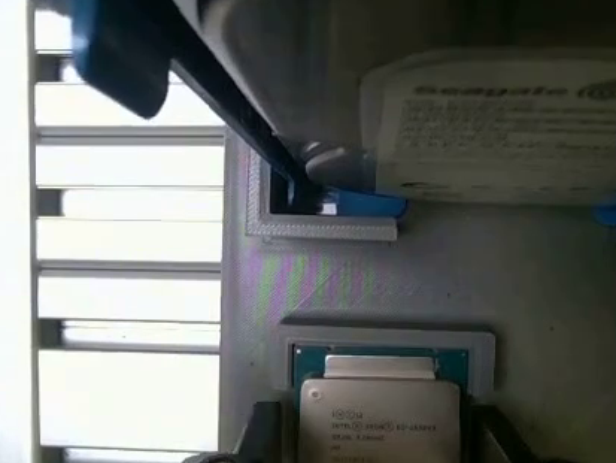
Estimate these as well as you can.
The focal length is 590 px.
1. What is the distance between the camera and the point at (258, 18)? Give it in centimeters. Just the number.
4.0
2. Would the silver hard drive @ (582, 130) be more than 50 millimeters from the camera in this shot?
Yep
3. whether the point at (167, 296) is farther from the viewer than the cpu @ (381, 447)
Yep
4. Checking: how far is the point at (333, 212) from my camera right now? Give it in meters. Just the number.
0.158
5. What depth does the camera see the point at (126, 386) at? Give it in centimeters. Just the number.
17.9
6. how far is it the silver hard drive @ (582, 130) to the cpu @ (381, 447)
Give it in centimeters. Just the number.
10.7
